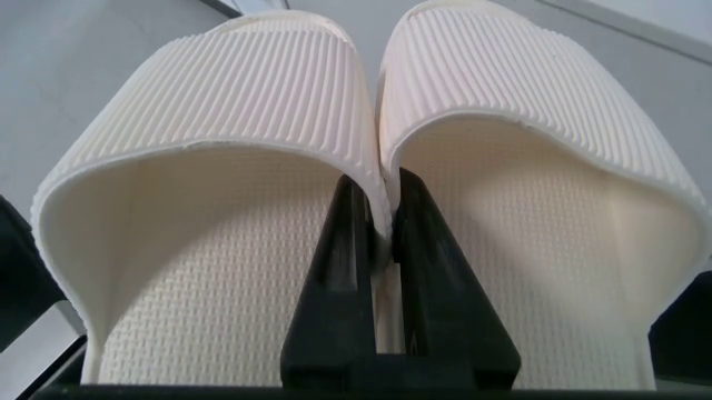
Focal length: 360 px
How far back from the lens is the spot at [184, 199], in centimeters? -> 15.9
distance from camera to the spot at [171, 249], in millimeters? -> 147
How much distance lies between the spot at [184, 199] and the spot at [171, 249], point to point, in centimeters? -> 2.4
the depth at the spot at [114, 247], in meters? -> 0.149
